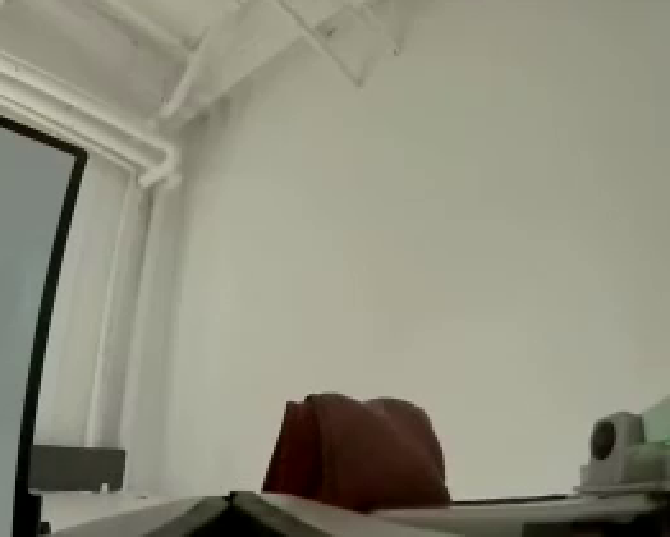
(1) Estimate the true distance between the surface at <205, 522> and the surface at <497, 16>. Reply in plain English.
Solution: Looks like 2.30 m.
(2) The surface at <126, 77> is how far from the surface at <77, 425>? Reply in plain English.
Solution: I get 2.43 m.
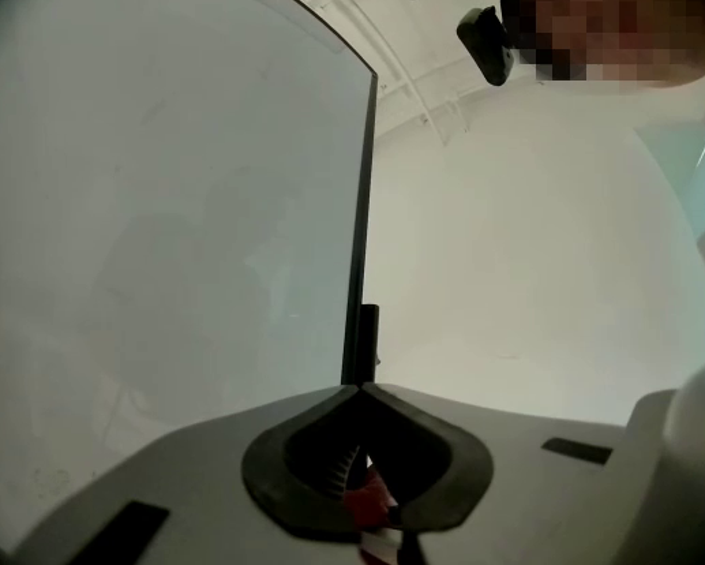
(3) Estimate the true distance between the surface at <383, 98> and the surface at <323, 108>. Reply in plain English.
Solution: Looks like 2.42 m.
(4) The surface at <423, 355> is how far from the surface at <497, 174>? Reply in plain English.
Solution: I get 1.56 m.
